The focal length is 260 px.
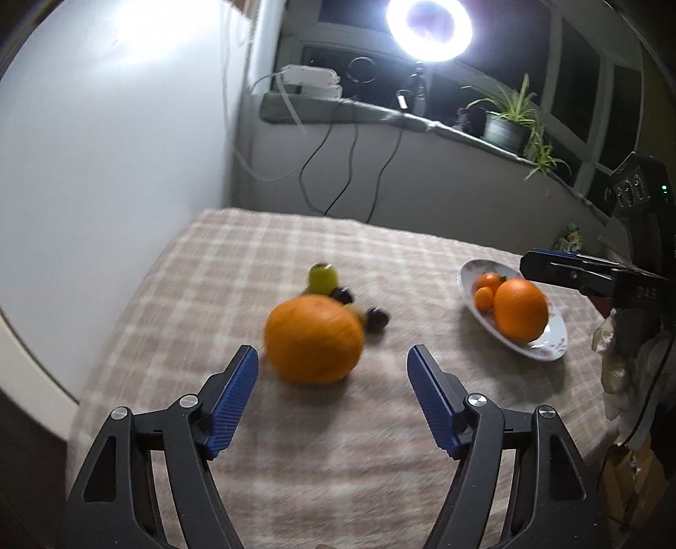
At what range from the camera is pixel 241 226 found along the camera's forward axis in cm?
35.1

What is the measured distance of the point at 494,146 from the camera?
57.3 centimetres

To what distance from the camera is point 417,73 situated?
0.557m

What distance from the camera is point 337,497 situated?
0.121m

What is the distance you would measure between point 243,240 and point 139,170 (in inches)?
6.54

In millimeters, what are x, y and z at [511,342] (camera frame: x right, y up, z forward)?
(194, -66, 227)

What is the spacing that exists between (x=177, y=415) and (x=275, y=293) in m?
0.200

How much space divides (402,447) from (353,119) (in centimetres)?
62.5

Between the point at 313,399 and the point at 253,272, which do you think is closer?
the point at 313,399

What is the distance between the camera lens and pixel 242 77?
44.3 cm

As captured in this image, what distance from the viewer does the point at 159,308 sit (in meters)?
0.214

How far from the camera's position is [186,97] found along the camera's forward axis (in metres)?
0.258

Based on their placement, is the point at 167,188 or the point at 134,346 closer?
the point at 134,346

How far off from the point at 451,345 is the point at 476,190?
2.000 feet

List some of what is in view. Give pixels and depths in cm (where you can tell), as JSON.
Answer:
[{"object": "window sill", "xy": [380, 113]}, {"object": "green fruit", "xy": [323, 278], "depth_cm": 25.9}, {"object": "potted plant", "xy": [507, 123], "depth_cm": 55.6}, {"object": "large orange", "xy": [314, 338], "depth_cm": 15.9}, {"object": "ring lamp", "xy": [429, 30]}]

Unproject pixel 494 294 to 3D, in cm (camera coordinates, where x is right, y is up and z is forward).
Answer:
(19.8, -1.6, 27.6)

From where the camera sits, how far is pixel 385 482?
0.432 ft
